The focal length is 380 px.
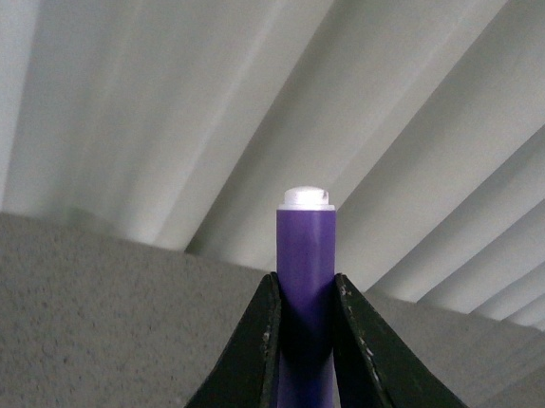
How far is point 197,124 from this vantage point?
0.362 meters

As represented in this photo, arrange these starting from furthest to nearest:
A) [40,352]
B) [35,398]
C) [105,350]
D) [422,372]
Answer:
[105,350] > [40,352] > [35,398] > [422,372]

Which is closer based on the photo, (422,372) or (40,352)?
(422,372)

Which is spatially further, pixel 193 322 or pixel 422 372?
pixel 193 322

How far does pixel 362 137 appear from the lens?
15.77 inches

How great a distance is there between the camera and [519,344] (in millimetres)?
811

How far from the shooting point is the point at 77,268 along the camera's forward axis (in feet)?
1.190

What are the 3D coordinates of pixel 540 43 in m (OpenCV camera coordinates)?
(0.284, -0.171, 0.405)

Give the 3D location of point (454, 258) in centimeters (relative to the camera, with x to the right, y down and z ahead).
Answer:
(29.9, 9.0, 62.4)

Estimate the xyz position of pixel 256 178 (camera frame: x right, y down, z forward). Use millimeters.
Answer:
(-19, -30, 459)

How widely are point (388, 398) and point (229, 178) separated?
393 mm

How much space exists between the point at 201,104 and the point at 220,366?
31.7 centimetres

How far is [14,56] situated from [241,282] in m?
0.327

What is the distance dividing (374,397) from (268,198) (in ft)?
1.306

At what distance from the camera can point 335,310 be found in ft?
0.287

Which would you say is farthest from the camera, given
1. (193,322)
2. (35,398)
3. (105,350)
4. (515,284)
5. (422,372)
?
(515,284)

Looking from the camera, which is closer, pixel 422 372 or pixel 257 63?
pixel 422 372

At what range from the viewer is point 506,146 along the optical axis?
0.470 meters

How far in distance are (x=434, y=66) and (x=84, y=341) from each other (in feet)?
1.344

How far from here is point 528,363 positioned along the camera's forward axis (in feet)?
2.505

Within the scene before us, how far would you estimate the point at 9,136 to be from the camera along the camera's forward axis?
31.6 centimetres

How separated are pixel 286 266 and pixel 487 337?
82.7 cm
